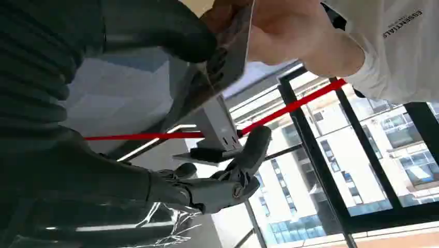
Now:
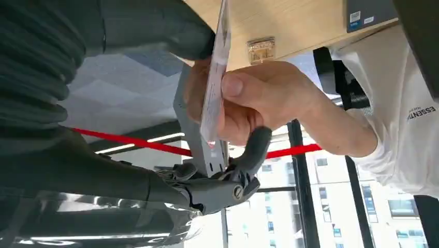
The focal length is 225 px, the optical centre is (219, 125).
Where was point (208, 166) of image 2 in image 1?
[222, 140]
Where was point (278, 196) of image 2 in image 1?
[285, 160]
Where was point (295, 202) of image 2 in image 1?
[305, 161]
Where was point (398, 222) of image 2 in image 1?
[400, 152]
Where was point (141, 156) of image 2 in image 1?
[146, 159]
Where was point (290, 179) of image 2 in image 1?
[292, 141]
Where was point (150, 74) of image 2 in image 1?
[135, 74]
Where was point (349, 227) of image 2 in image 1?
[358, 169]
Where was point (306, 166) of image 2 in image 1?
[306, 122]
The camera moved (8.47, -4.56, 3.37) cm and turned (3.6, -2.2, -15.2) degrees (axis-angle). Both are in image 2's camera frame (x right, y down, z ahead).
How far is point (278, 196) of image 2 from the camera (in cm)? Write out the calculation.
Same point in image 1: (285, 160)
Lens distortion: small
With the camera's turn undone = (285, 160) rotated by (-3.6, 2.2, 15.2) degrees = (282, 193)
Disparity in x = 282 - 278 = 4 px, too small to triangulate
Depth ≈ 383.4 cm
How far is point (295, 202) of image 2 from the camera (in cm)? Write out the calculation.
Same point in image 1: (305, 161)
Lens distortion: small
With the camera's turn undone = (305, 161) rotated by (-3.6, 2.2, 15.2) degrees = (302, 199)
Disparity in x = 302 - 295 = 7 px, too small to triangulate
Depth ≈ 364.4 cm
